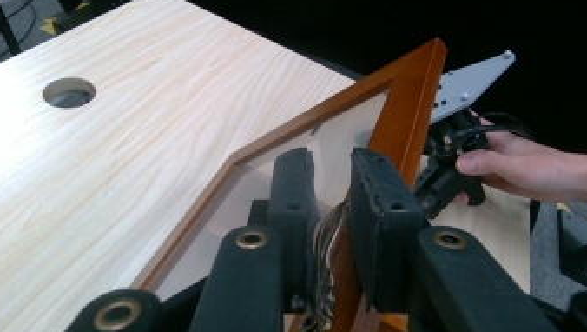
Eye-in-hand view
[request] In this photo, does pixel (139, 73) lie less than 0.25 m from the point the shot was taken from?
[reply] no
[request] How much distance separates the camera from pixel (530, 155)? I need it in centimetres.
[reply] 34.4 cm
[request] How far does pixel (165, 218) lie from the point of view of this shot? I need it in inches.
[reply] 13.3 in
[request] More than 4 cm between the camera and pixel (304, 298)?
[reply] yes
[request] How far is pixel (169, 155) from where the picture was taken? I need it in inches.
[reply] 15.0 in
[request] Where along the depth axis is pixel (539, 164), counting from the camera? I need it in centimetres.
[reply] 33.9 cm
